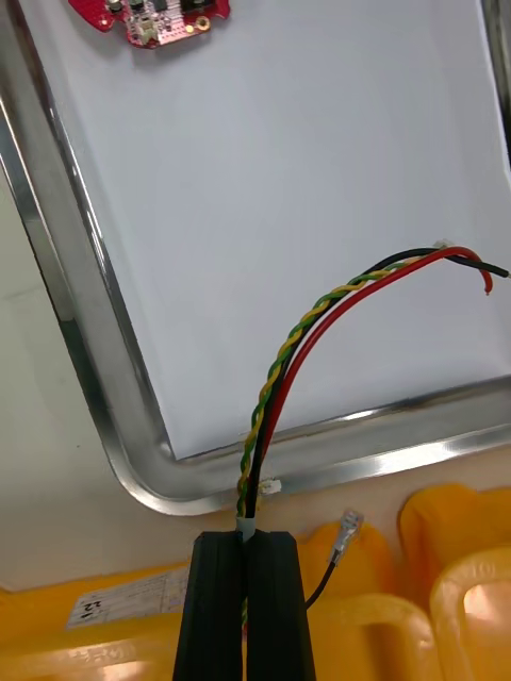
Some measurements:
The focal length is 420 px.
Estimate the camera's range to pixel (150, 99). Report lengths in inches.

8.2 in

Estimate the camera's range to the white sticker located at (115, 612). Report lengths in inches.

8.8 in

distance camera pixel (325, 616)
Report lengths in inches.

7.5 in

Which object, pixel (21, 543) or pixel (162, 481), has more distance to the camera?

pixel (21, 543)

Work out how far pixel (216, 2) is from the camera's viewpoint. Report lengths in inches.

7.7 in

